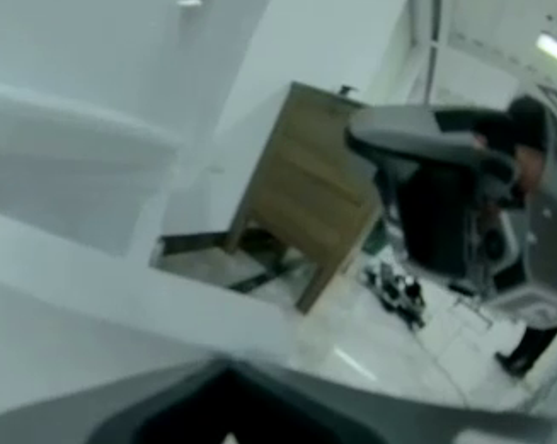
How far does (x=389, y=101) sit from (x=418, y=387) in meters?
3.22

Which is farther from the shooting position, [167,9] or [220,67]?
[220,67]

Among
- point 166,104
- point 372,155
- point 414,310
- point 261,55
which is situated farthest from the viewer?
point 414,310

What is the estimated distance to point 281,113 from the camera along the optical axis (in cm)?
95.7

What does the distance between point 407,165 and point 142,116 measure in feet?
0.75

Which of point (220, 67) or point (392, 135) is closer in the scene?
point (392, 135)

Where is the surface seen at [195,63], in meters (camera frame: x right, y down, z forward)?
(-0.078, -0.162, 0.229)

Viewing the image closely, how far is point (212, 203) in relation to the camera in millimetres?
901

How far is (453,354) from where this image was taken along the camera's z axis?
2524 millimetres

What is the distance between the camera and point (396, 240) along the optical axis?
0.20m

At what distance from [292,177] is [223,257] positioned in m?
0.42

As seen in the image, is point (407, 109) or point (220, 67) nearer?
point (407, 109)

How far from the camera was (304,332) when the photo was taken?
853 millimetres

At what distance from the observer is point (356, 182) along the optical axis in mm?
862

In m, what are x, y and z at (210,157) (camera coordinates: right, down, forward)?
(-0.210, -0.207, 0.779)

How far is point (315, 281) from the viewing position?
36.58 inches

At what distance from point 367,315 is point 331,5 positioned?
1391 millimetres

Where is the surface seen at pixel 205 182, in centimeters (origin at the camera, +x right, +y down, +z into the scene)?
(-23.9, -13.2, 81.9)

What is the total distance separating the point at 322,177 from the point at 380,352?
0.75 m

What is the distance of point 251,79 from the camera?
75.0cm

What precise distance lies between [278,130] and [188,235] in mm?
525

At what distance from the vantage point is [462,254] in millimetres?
163

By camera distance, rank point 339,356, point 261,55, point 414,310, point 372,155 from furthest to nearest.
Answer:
point 414,310
point 339,356
point 261,55
point 372,155
